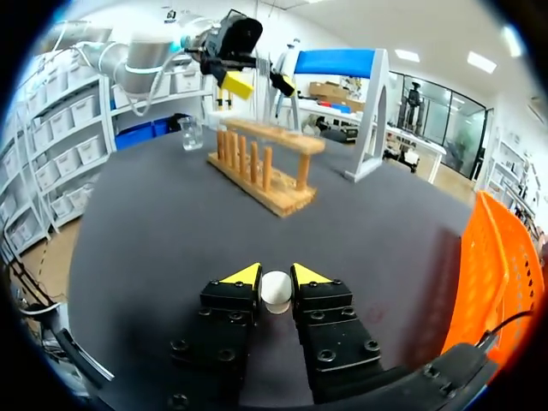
From where this photo was taken, how far away is the small white stopper at pixel 276,289, in inches? Round it. -> 4
distance from camera to the point at 325,269, in inches? Round it. -> 6
What is the depth value of the point at 315,113, in inches? Round it. -> 77
What is the depth value of the point at 148,151, in inches? Round it. -> 18
Give the depth of the point at 154,145 relative to the camera. I need it in inches. Round it. -> 20
